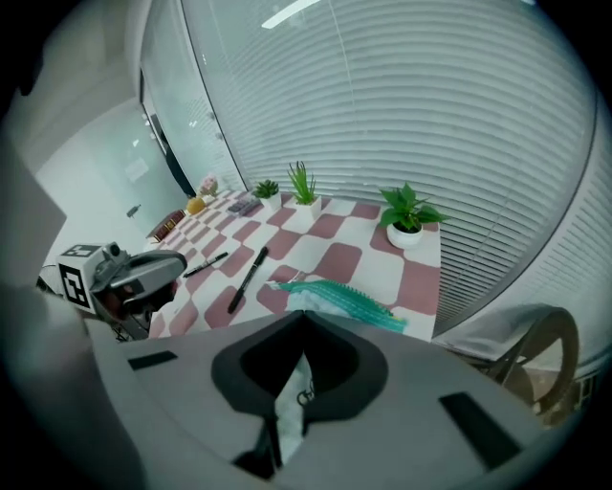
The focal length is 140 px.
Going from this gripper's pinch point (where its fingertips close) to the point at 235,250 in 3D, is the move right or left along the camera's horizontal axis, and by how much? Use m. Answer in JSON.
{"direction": "left", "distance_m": 0.170}

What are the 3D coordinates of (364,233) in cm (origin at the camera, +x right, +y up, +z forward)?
(12.0, 1.9, 28.4)

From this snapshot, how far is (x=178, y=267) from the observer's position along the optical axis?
0.485 feet

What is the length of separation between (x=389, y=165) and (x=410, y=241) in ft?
0.634

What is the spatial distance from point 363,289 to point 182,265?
25.5 cm

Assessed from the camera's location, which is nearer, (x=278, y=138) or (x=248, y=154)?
(x=278, y=138)

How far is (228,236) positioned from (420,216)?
1.493 feet

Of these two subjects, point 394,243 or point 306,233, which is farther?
point 306,233

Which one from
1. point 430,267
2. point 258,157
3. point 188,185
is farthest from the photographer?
point 188,185

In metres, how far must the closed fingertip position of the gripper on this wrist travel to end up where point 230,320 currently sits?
0.178

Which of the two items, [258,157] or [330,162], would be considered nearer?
[330,162]

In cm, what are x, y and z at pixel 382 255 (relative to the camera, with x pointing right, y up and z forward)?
(13.4, -2.2, 23.7)

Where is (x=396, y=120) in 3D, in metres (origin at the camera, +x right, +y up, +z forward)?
(0.180, 0.244, 0.208)

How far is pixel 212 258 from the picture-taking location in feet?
1.081

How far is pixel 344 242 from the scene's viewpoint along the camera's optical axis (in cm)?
27.8

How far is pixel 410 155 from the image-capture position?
239mm

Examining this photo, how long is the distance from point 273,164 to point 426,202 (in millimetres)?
494

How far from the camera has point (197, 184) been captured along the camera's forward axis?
1099 mm

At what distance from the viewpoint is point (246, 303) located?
0.229 meters

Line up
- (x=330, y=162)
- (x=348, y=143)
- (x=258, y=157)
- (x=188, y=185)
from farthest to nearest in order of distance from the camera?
(x=188, y=185)
(x=258, y=157)
(x=330, y=162)
(x=348, y=143)

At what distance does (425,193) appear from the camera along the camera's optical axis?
269 mm

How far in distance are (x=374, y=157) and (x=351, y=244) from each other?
0.217 metres

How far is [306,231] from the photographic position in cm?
32.9

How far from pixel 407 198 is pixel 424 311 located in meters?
0.173

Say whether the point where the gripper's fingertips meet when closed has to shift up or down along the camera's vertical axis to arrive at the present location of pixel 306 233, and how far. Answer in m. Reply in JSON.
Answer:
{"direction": "up", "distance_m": 0.074}

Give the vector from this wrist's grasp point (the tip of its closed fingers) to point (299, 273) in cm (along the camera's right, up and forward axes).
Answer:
(-0.4, -0.2, 14.5)

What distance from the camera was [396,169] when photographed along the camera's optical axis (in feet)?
0.917
